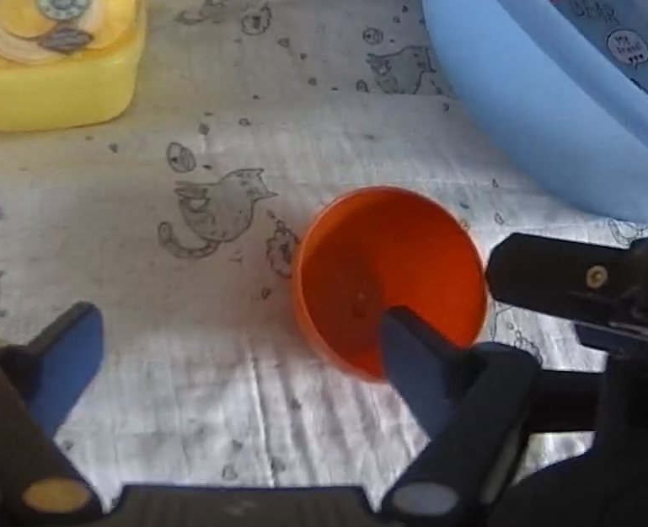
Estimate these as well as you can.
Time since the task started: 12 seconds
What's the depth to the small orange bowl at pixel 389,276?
0.223 m.
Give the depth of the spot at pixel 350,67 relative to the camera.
0.277 m.
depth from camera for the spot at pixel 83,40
0.192 m.
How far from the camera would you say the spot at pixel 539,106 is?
0.224 m.
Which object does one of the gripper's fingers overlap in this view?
One finger overlaps the rim of the round orange bowl or cup.
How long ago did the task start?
The task started 12 seconds ago.
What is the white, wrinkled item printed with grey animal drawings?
Cloth
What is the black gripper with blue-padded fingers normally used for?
It is normally used for grasping and moving objects.
